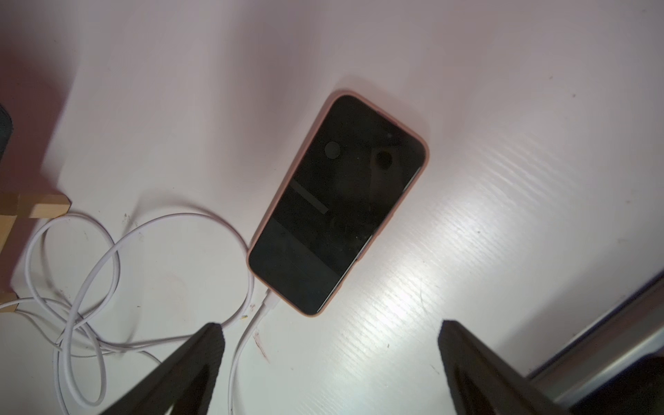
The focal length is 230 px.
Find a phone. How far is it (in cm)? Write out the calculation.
Position in the image: (360, 160)
Edge pixels: (269, 287), (388, 116)
Apparent size = √((388 - 269)² + (287 - 116)²) = 208 px
Physical size ≈ 15.0 cm
Depth = focal length × physical size / apparent size = 230 × 15.0 / 208 = 16.6 cm
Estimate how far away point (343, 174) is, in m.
0.164
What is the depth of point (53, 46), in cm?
21.0
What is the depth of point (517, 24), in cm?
13.6
